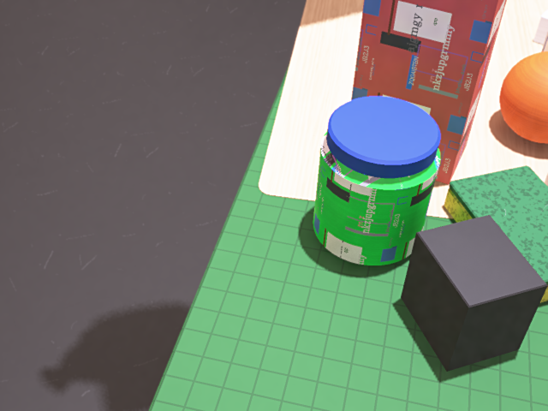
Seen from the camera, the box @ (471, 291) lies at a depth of 17 inches.
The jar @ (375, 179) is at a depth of 18 inches.
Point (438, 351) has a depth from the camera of 18 inches.
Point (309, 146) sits 25 inches from the camera.
